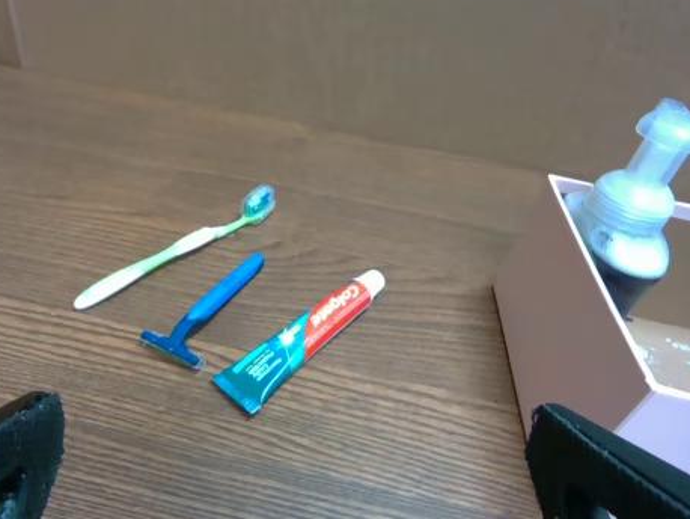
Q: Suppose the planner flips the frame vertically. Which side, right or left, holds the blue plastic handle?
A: left
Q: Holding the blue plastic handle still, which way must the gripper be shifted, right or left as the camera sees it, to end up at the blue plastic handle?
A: left
